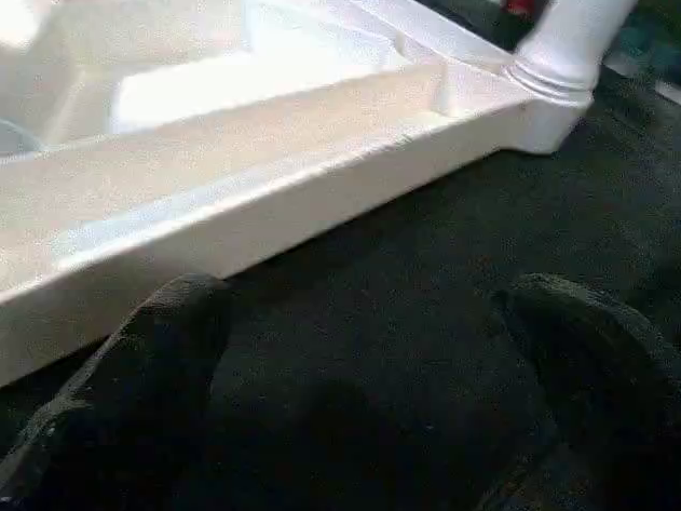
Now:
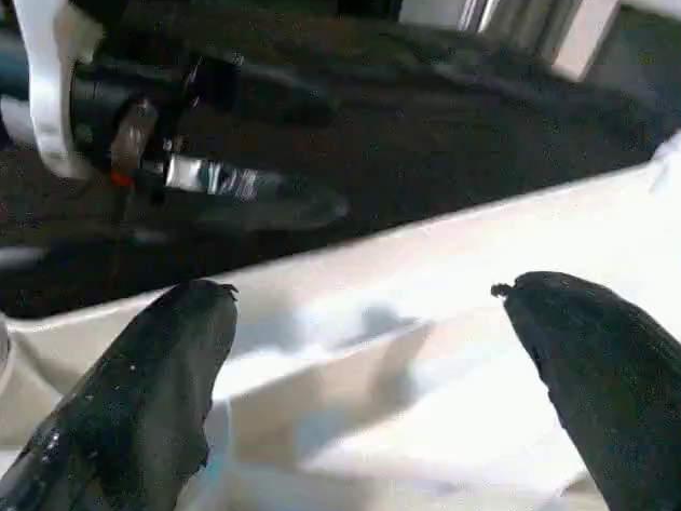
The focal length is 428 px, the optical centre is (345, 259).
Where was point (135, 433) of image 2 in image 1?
on the gripper
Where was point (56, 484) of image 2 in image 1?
on the gripper
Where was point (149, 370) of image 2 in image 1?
on the gripper
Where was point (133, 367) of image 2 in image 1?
on the gripper
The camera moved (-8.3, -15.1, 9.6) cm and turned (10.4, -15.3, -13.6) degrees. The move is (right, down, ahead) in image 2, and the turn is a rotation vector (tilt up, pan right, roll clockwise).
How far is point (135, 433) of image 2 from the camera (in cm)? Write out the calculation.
Match in image 1: it moves with the camera, so can't triangulate
Estimated depth ≈ 5.7 cm
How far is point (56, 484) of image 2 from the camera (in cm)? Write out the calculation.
Match in image 1: it moves with the camera, so can't triangulate
Estimated depth ≈ 4.8 cm
